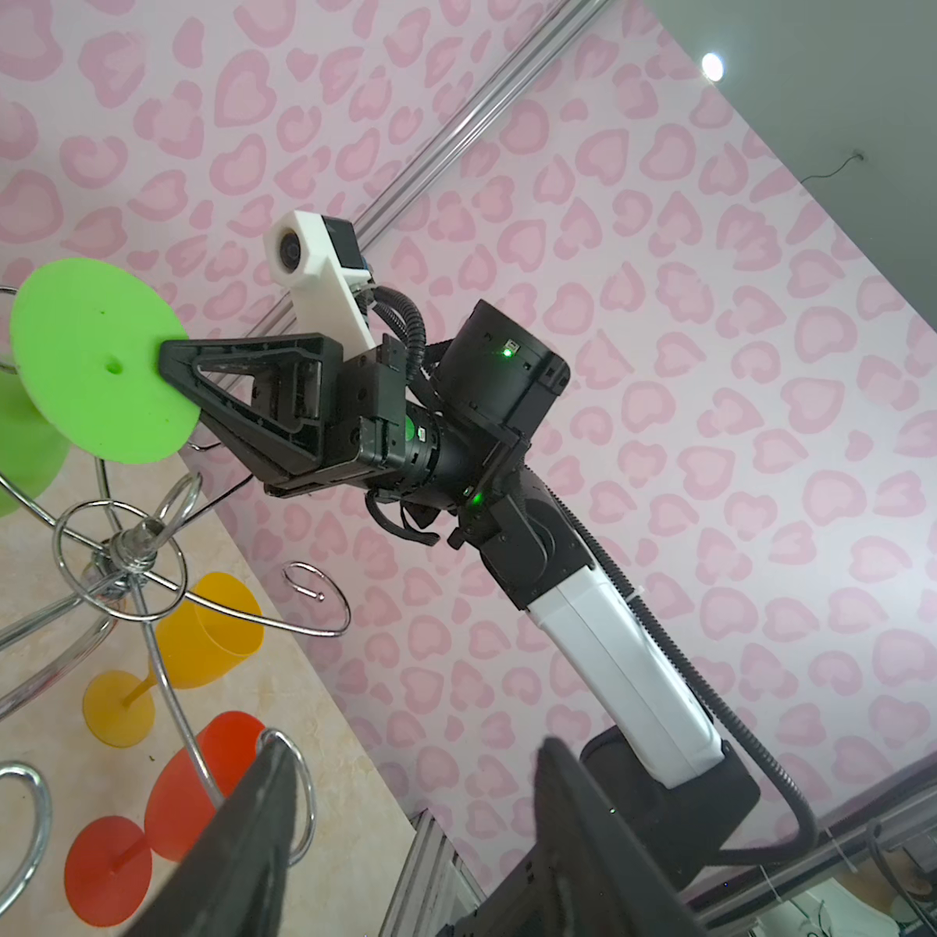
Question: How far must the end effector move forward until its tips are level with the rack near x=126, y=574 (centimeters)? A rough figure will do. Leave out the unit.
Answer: 11

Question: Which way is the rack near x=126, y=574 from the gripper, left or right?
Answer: left

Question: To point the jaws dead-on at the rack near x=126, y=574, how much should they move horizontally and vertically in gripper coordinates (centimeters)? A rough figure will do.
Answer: 11 left, 4 down

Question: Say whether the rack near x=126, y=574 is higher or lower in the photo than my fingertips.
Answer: higher

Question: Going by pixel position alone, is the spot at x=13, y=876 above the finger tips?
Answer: no

